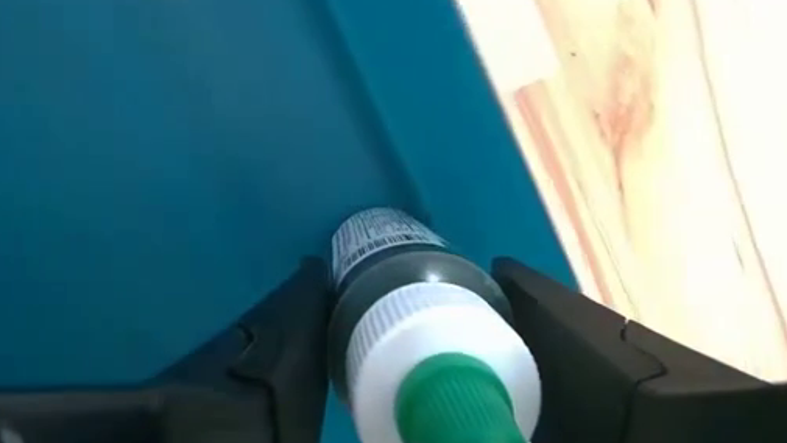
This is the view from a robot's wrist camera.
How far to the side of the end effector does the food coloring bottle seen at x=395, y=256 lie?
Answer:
left: 0.5 cm
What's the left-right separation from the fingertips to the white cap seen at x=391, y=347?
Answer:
left: 0.7 cm
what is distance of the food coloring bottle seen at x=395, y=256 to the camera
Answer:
approximately 8.9 cm
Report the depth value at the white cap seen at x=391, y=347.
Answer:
approximately 7.1 cm
